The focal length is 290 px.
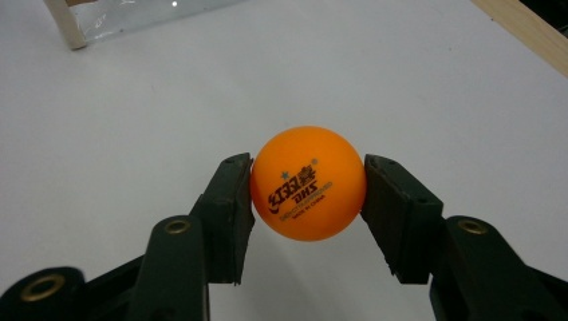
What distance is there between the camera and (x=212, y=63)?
207mm

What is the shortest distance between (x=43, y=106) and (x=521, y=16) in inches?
17.34

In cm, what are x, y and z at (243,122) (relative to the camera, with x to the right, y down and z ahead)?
(-2.6, -2.5, 18.9)

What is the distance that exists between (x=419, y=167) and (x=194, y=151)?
14.5 cm

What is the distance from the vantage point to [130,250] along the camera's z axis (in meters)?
0.149

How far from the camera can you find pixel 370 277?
15.9 cm

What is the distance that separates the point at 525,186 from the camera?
19.7 centimetres

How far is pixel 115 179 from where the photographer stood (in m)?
0.163

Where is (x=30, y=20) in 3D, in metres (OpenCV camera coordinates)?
(-0.177, -0.098, 0.202)

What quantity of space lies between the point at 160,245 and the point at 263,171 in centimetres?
3.1

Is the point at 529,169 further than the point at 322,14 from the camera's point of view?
No

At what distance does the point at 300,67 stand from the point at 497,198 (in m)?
0.161

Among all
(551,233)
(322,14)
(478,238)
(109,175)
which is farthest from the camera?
(322,14)

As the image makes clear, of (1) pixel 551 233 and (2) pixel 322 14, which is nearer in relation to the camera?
(1) pixel 551 233

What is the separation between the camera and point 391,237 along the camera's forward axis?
77 mm

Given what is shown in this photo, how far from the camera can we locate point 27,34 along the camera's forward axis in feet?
0.648

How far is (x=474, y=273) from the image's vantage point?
53 millimetres

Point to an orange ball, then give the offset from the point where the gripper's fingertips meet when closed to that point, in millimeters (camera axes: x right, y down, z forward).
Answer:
(308, 182), offset (-2, -1, -39)
